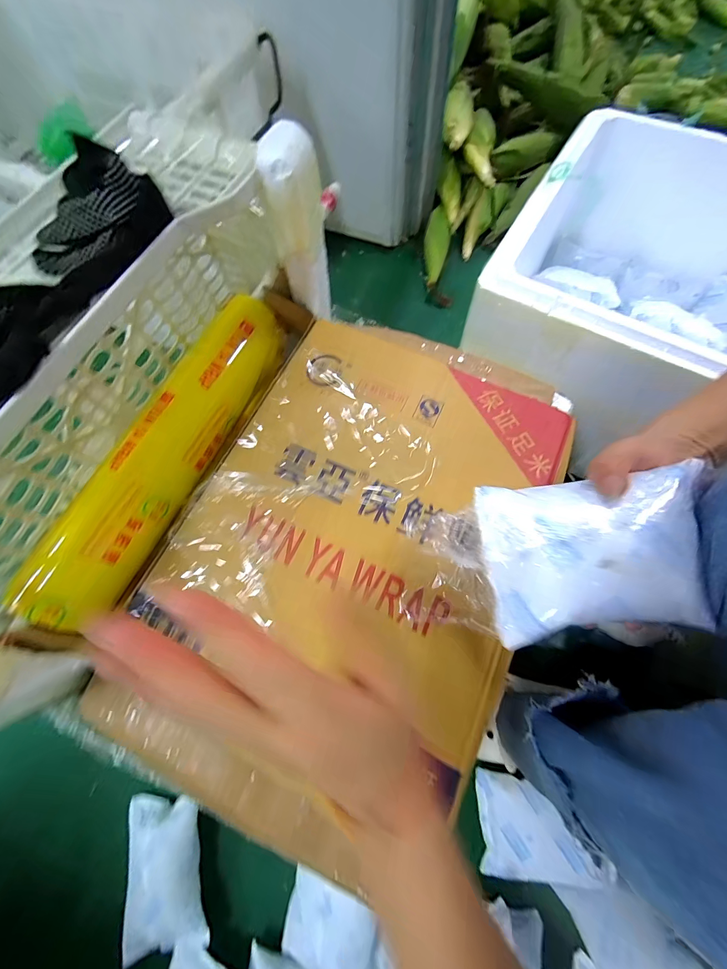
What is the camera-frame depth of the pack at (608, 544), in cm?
24.9
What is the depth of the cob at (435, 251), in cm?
83.5
